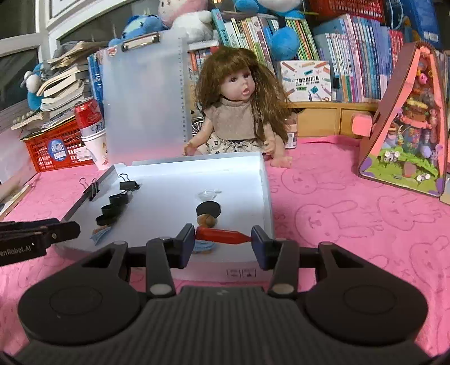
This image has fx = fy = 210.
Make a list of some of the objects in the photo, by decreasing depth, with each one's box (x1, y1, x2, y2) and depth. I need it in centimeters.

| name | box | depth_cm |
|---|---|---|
| white paper cup | [82, 129, 111, 170] | 42.9 |
| book | [246, 18, 266, 65] | 42.5 |
| book | [224, 22, 240, 48] | 40.7 |
| translucent clipboard | [102, 29, 192, 165] | 40.6 |
| white paper cup | [80, 119, 105, 138] | 40.4 |
| book | [276, 60, 332, 102] | 40.2 |
| book | [43, 71, 89, 97] | 39.5 |
| red soda can | [74, 97, 102, 129] | 38.5 |
| book | [211, 8, 231, 47] | 37.9 |
| book | [296, 19, 319, 60] | 37.1 |
| doll | [184, 47, 292, 168] | 37.0 |
| black binder clip | [119, 173, 140, 191] | 34.0 |
| black binder clip | [79, 177, 100, 201] | 32.0 |
| white box | [57, 152, 273, 282] | 31.5 |

